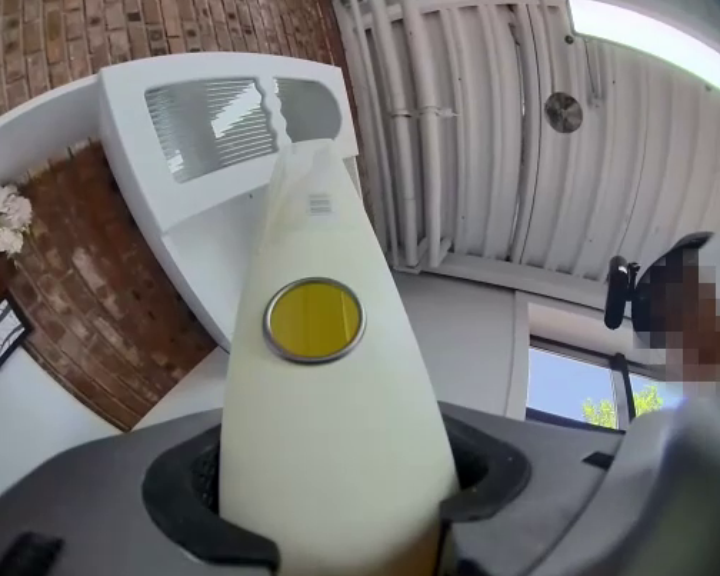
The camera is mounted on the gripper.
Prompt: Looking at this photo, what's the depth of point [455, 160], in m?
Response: Close to 1.462 m.

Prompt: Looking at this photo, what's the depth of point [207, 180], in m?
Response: Close to 0.331 m.

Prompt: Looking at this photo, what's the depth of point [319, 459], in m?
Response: Close to 0.065 m.

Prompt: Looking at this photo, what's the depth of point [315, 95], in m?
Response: Close to 0.507 m.

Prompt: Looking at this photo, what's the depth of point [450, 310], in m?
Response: Close to 1.544 m.

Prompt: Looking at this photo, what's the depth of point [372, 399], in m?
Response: Close to 0.081 m.

